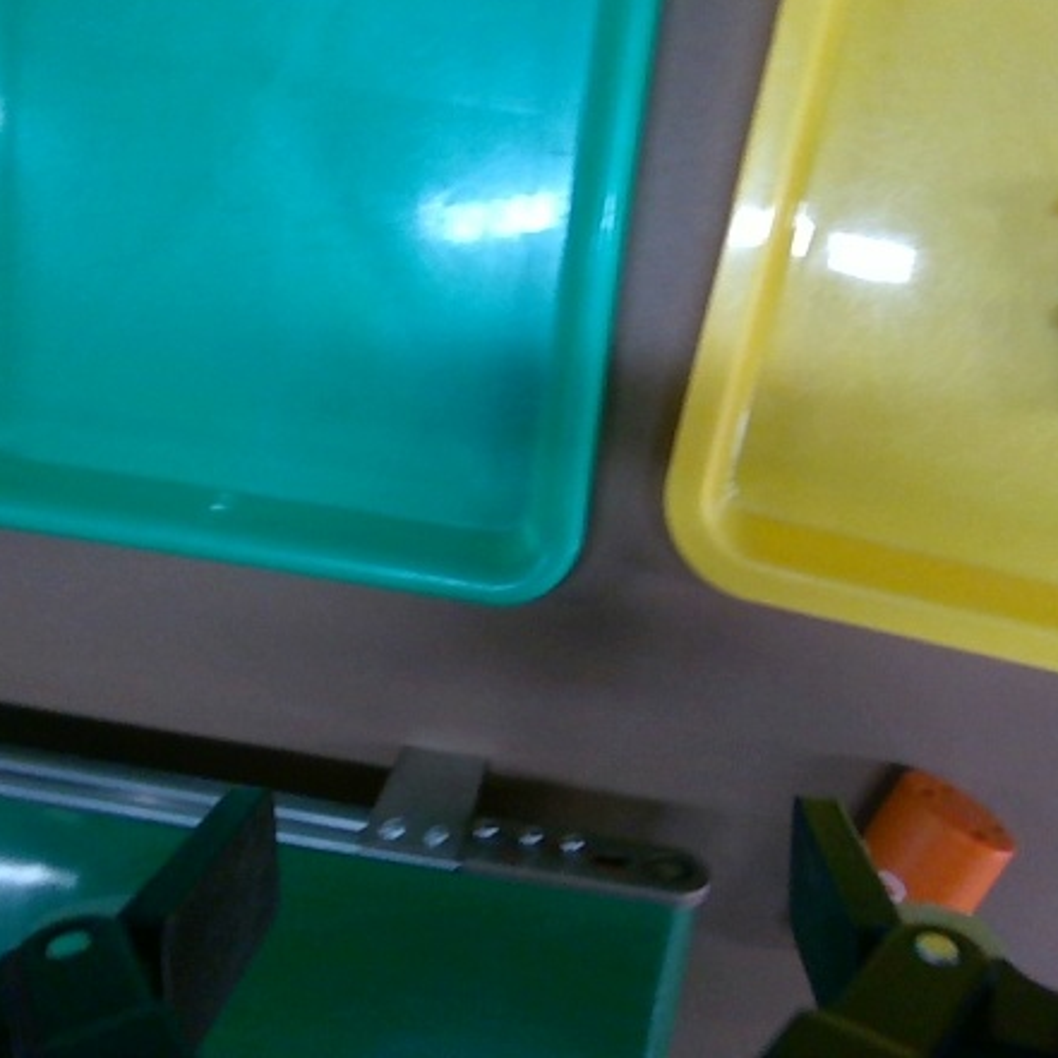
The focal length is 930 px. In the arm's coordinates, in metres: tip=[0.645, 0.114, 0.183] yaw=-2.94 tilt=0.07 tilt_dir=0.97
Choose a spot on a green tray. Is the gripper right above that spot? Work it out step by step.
Green tray: at (253, 193)
Spot straight below the gripper: (595, 562)
Error right in the image ≈ -0.118 m
Error up in the image ≈ 0.135 m
Image right, in the arm's axes = (cos(yaw), sin(yaw)) = (cos(-2.94), sin(-2.94)) = (-0.980, -0.200)
Image up, in the arm's axes = (-sin(yaw), cos(yaw)) = (0.200, -0.980)
Move = error right * image right + error up * image up = -0.118 * (-0.980, -0.200) + 0.135 * (0.200, -0.980) = (0.143, -0.109) m
Target = tip + move = (0.645, 0.114) + (0.143, -0.109) = (0.788, 0.005) m
Distance to move = sqrt(0.143^2 + (-0.109)^2) = 0.180 m
Lined up (within 0.02 m)? 0.180 >= 0.02, so no
